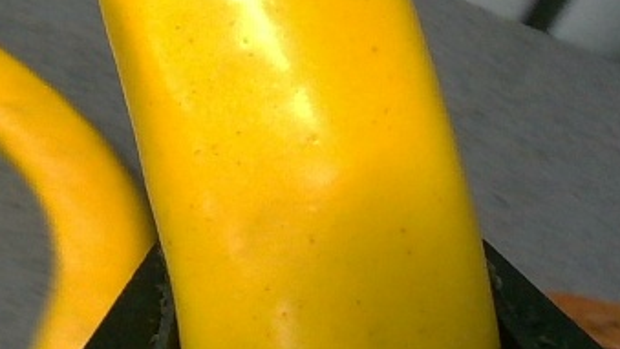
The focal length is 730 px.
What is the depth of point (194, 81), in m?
0.075
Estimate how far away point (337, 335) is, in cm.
6.8
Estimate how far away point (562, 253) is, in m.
0.330
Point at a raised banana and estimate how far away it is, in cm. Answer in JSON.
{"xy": [269, 116], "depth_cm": 7.2}
